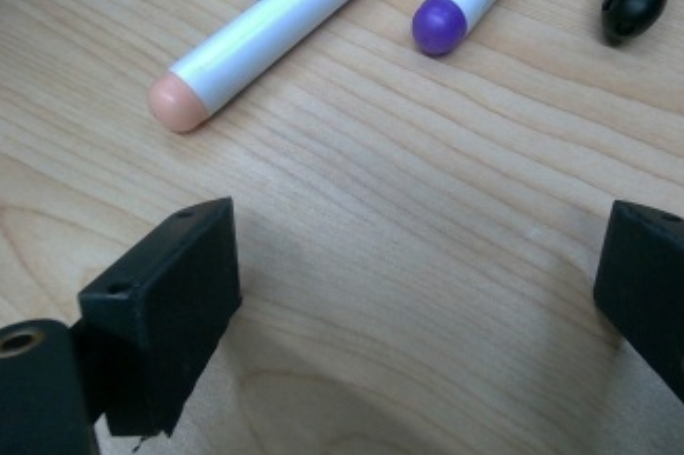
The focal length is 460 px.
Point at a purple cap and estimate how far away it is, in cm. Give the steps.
Location: (440, 24)
Edge pixels: (417, 47), (457, 7)
Size in pixels = √((457 − 417)² + (47 − 7)²) = 57 px
Physical size ≈ 1.5 cm
Depth = focal length × physical size ÷ size in pixels = 460 × 1.5 ÷ 57 = 12.1 cm
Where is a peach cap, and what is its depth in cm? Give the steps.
Location: (179, 102)
Edge pixels: (161, 120), (191, 90)
Size in pixels = √((191 − 161)² + (120 − 90)²) = 42 px
Physical size ≈ 1.1 cm
Depth = focal length × physical size ÷ size in pixels = 460 × 1.1 ÷ 42 = 12.0 cm
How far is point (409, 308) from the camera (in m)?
0.101
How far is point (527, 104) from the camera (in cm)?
12.6
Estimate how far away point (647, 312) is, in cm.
7.6
